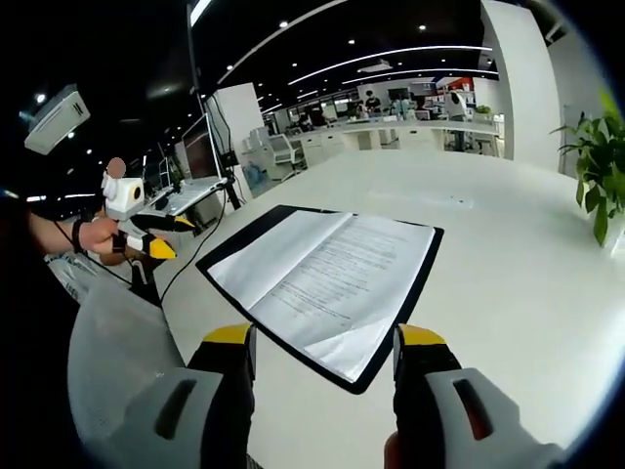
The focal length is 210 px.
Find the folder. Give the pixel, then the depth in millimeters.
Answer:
(387, 342), 201 millimeters

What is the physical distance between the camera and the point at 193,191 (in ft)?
2.089

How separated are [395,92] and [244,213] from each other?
5.861 metres

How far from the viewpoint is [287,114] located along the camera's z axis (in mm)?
4861

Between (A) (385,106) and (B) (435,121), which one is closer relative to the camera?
(B) (435,121)

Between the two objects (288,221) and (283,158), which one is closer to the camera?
(288,221)

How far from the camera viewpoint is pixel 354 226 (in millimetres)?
402

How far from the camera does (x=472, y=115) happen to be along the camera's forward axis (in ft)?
9.511

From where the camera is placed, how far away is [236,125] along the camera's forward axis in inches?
149.11

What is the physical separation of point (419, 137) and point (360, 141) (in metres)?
1.138

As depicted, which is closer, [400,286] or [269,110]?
[400,286]

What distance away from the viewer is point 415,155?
813mm

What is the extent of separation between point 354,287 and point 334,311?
0.046 metres

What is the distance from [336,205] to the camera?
0.534 metres

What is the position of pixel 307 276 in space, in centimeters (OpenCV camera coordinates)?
(-2.1, 5.8, 31.8)

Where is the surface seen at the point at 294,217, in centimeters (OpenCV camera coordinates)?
(-6.8, -5.6, 53.0)

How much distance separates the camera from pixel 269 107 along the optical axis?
15.844ft

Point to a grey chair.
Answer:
(118,342)

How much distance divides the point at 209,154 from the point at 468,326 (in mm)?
785
